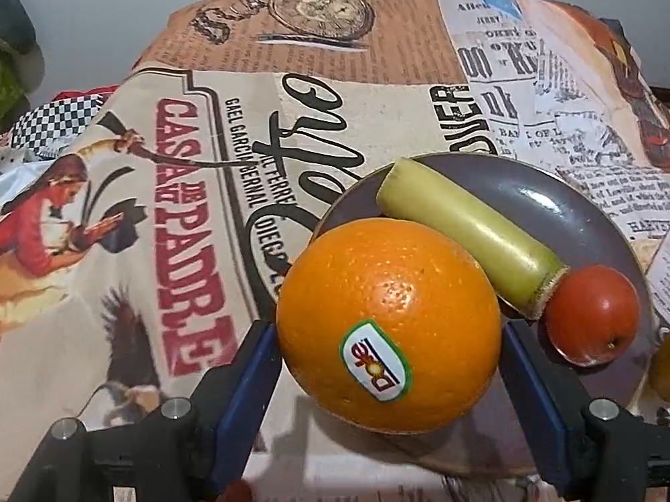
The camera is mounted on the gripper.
Prompt: Which side of the image centre has room free of the red-orange round fruit @ <593, 310>, right or left?
Response: left

Prompt: To reach the dark plate @ <485, 440> from the image centre, should the gripper move towards or away from the image's left edge?
Response: away from

Prompt: If a grayscale depth render shows close things white and distant things black, which would be blacker, the red-orange round fruit @ <593, 310> or the large orange @ <389, 325>?
Response: the red-orange round fruit

Prompt: To touch the red-orange round fruit @ <593, 310>, would the camera have to travel farther than the large orange @ <389, 325> is from it?
Response: yes

Prompt: Assuming grippers parked at each side edge of the image and the closer one picks things up, will the left gripper pick up the dark plate @ <485, 440>?
Response: no

Prompt: If a scanner bar swept this photo starting at its right side, which would it pass over sooner, the large orange @ <389, 325> or the red-orange round fruit @ <593, 310>?
Response: the red-orange round fruit

